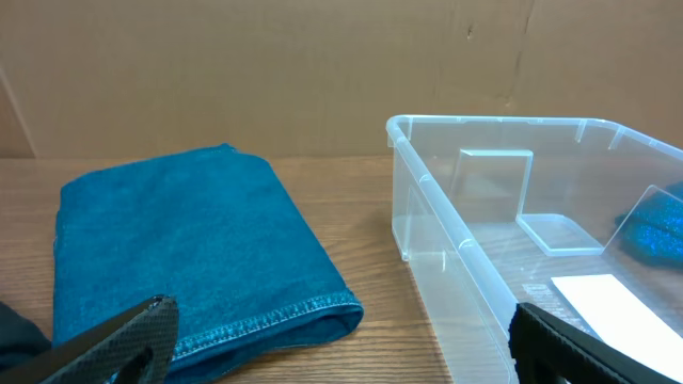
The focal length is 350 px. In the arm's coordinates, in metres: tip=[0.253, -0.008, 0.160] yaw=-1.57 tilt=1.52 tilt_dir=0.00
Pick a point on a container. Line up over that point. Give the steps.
Container: at (537, 201)
Where the gripper would land: below the picture
Error right in the picture ~ 0.262 m
Error up in the picture ~ 0.324 m
Picture right, in the arm's axes = (cos(yaw), sin(yaw)) = (cos(-1.57), sin(-1.57)) = (0.001, -1.000)
Picture up, in the arm's axes = (-sin(yaw), cos(yaw)) = (1.000, 0.001)
Move = error right * picture right + error up * picture up = 0.262 * (0.001, -1.000) + 0.324 * (1.000, 0.001) = (0.324, -0.262) m
New position = tip + move = (0.253, -0.008) + (0.324, -0.262) = (0.577, -0.270) m
Length of the move = sqrt(0.324**2 + (-0.262)**2) = 0.417 m
Already lined up (within 0.02 m)? 0.417 >= 0.02, so no
